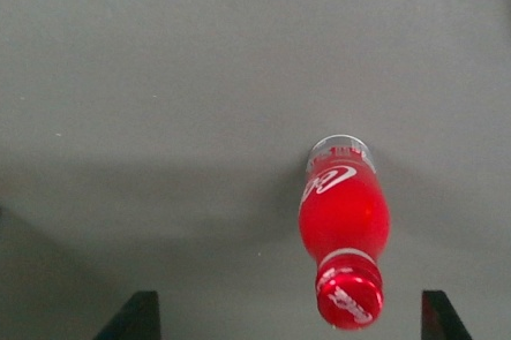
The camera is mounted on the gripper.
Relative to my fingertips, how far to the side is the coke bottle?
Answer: Close to 2.2 cm to the right.
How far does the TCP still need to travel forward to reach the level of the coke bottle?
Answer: 6.3 cm or so.
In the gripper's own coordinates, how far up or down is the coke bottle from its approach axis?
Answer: Just 1.2 cm up.
